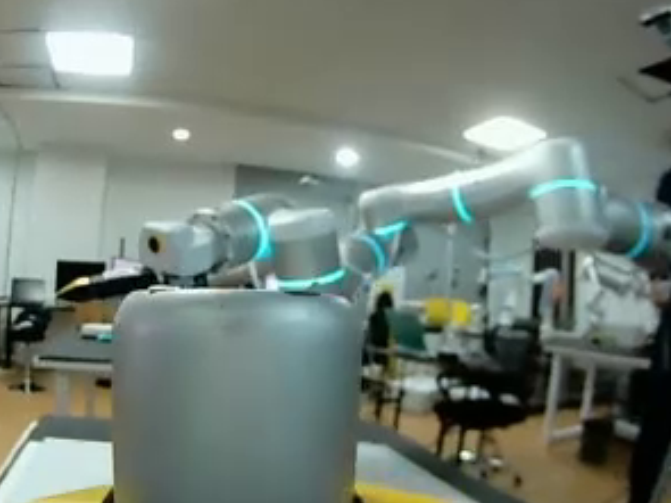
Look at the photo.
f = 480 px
### what is distance between the spot at pixel (499, 337) and the spot at pixel (335, 472)
[feet] Digits only.
10.6

### Please verify whether the lens is less than 0.2 feet from the spot at pixel (335, 472).
nope

### So how far away from us is the spot at pixel (296, 112) in this picture in feet? Digits only.
13.8

### How far away does the spot at pixel (499, 337) sit from the point where this was shot in feet? Digits only.
10.1

### Please tell me the depth of the spot at pixel (142, 162) as seen from the camera. [feet] Digits only.
15.7

### Could you tell me how far apart the spot at pixel (401, 142) and the probe at pixel (235, 424) really are in feet? Digits only.
16.4

